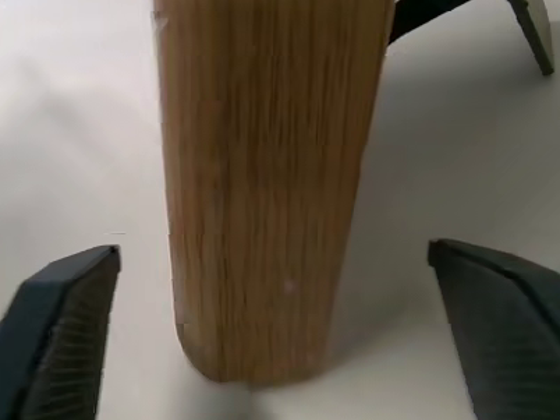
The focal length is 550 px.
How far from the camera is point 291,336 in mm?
117

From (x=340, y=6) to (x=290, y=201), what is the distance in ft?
0.109

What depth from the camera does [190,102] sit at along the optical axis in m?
0.090

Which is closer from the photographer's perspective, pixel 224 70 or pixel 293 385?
pixel 224 70

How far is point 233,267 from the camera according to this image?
10.6 centimetres

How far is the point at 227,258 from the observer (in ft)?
0.343

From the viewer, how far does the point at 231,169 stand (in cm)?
9.4

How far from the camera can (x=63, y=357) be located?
69 millimetres

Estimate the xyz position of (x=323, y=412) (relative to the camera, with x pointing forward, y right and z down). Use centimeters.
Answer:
(11.7, 0.9, 4.3)

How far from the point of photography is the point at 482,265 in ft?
0.289

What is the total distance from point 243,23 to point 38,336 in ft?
0.172

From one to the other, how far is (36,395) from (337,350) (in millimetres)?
78

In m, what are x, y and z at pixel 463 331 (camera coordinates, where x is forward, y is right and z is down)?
(0.095, 0.030, 0.020)

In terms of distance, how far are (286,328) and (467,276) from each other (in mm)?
39

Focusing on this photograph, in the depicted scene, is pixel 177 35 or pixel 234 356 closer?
pixel 177 35

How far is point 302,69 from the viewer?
3.37 inches

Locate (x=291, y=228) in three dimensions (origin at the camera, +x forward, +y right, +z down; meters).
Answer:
(0.101, 0.002, 0.003)

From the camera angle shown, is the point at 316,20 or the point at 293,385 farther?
the point at 293,385

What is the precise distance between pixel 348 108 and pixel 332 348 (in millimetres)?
60

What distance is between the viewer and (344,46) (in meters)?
0.086
